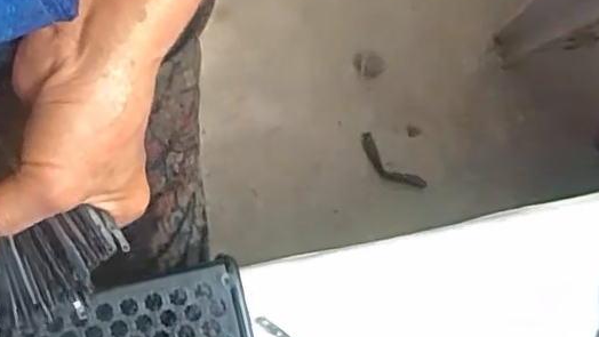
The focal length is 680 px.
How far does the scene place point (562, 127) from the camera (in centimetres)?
103.4

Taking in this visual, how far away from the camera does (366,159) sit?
1.019 metres

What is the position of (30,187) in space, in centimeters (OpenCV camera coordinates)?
(-10.5, 0.8, 25.1)

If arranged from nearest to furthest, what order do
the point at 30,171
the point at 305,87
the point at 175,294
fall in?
the point at 30,171, the point at 175,294, the point at 305,87

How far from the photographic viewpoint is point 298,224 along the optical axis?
0.979m

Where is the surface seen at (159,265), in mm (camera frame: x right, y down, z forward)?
(-94, 65, 443)

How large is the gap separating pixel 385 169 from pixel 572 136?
25.0cm

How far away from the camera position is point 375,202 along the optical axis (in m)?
1.005

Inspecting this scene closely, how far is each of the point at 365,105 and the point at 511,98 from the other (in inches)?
7.96

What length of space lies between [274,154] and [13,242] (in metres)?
0.719

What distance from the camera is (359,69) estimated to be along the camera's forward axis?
1.040 metres

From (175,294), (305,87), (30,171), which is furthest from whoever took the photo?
(305,87)

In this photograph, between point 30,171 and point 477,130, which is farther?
point 477,130

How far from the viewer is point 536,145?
40.50 inches

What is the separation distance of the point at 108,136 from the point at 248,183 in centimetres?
71.9

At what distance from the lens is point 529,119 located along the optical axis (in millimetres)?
1041

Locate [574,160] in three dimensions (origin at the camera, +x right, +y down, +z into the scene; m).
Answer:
(0.358, -0.011, 1.018)

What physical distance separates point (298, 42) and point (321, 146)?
0.514 feet

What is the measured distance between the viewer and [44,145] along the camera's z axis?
0.251 m

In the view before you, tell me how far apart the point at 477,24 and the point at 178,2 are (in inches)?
34.26

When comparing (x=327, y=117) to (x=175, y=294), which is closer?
(x=175, y=294)

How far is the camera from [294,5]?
102.6 centimetres
